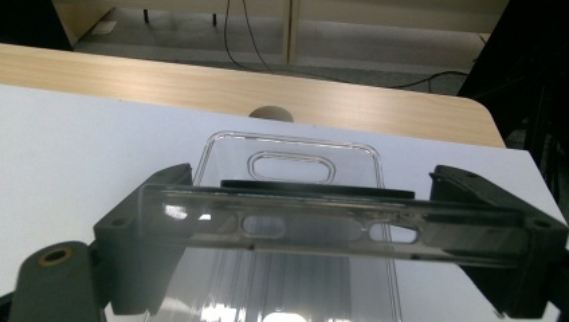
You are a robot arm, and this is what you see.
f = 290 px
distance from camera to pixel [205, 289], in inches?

7.3 in.

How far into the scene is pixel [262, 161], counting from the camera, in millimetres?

242 mm.

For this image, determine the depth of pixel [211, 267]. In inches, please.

7.6 in.

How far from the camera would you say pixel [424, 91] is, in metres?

1.466 m.

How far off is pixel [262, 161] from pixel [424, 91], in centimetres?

146.6 cm.

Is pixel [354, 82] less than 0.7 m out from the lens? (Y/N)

N.

